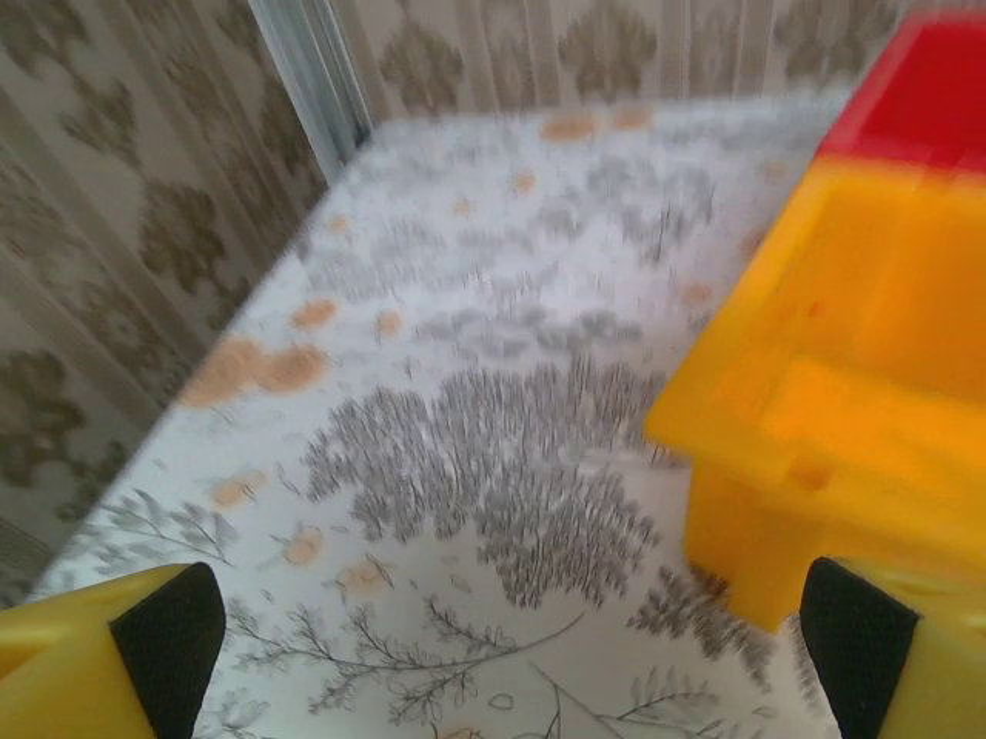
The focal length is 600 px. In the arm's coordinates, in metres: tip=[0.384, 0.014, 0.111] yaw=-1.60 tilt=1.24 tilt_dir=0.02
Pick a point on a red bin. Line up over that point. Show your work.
Red bin: pixel (925, 93)
Spot straight below the gripper: below the picture
Offset right in the picture ≈ 0.168 m
Offset up in the picture ≈ 0.205 m
Picture right, in the arm's axes = (cos(yaw), sin(yaw)) = (cos(-1.60), sin(-1.60)) = (-0.029, -1.000)
Picture up, in the arm's axes = (-sin(yaw), cos(yaw)) = (1.000, -0.029)
Move = offset right × picture right + offset up × picture up = 0.168 × (-0.029, -1.000) + 0.205 × (1.000, -0.029) = (0.200, -0.174) m
New position = tip + move = (0.384, 0.014) + (0.200, -0.174) = (0.584, -0.160) m
Distance to move = √(0.200² + (-0.174)²) = 0.265 m
Lined up before the move (within 0.02 m)? 0.265 ≥ 0.02, so no
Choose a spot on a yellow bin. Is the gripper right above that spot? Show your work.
Yellow bin: pixel (863, 401)
Spot straight below the gripper: below the picture
Offset right in the picture ≈ 0.116 m
Offset up in the picture ≈ 0.101 m
Picture right, in the arm's axes = (cos(yaw), sin(yaw)) = (cos(-1.60), sin(-1.60)) = (-0.029, -1.000)
Picture up, in the arm's axes = (-sin(yaw), cos(yaw)) = (1.000, -0.029)
Move = offset right × picture right + offset up × picture up = 0.116 × (-0.029, -1.000) + 0.101 × (1.000, -0.029) = (0.098, -0.119) m
New position = tip + move = (0.384, 0.014) + (0.098, -0.119) = (0.482, -0.105) m
Distance to move = √(0.098² + (-0.119)²) = 0.154 m
Lined up (within 0.02 m)? 0.154 ≥ 0.02, so no
